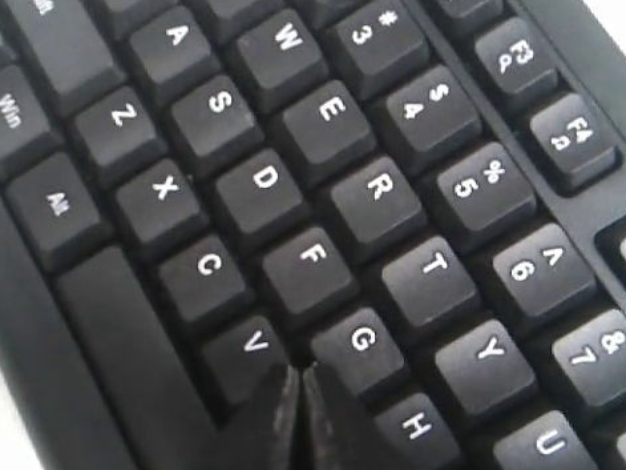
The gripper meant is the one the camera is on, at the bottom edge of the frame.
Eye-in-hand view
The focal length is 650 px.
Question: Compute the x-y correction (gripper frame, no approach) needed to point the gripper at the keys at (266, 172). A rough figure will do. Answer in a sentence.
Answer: To center the keys at (266, 172) on the tool axis, the gripper moves 1cm left and 4cm up.

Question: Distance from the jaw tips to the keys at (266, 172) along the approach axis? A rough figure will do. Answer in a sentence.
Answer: The axial distance from the jaws to the keys at (266, 172) is 3cm.

